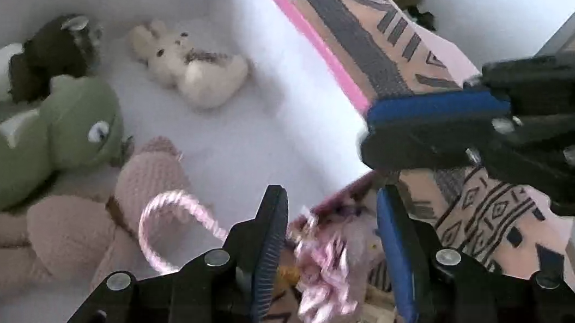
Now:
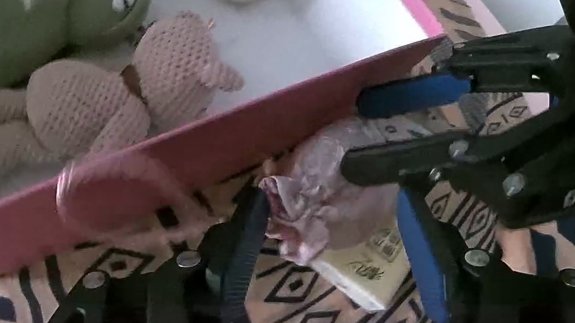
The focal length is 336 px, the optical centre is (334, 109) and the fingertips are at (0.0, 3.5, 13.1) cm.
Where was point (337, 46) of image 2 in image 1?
[305, 148]
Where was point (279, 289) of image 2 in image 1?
out of view
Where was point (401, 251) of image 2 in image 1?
out of view
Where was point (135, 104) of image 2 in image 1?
[123, 239]
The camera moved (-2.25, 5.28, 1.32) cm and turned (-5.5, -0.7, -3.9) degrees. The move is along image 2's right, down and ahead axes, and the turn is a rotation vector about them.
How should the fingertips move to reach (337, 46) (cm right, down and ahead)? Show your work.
In image 1: (305, 148)
Lens distortion: small
Without the rotation = (305, 148) rotated by (5.5, 0.7, 3.9) degrees = (308, 114)
Disparity in y = 114 - 46 = 68 px
Pixels from centre = 114 - 109 = 5 px
Depth = (focal length × move down - pixels from centre × move ahead) / disparity = (336 × 5.28 - 5 × 1.32) / 68 = (1774.08 - 6.6) / 68 = 1767.48 / 68 = 26.0 cm
Right of the camera = (x - centre x) × depth / focal length = (337 - 334) × 26.0 / 336 = 0.2 cm
Down from the camera = (y - centre y) × depth / focal length = (46 - 109) × 26.0 / 336 = -4.9 cm
From the fingertips = (right, down, depth) - fingertips = (0.2, -4.9, 26.0) - (0.0, 3.5, 13.1) = (0.2, -8.4, 12.9) cm
Is that point where the fingertips would close? no
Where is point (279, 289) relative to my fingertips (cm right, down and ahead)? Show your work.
In image 1: out of view, so can't triangulate
Depth by eye ≈ 17.9 cm
Right of the camera ≈ -3.3 cm
Down from the camera ≈ 10.8 cm
From the fingertips = (right, down, depth) - fingertips = (-3.3, 10.8, 17.9) - (0.0, 3.5, 13.1) = (-3.3, 7.3, 4.8) cm
Is that point where the fingertips would close? no
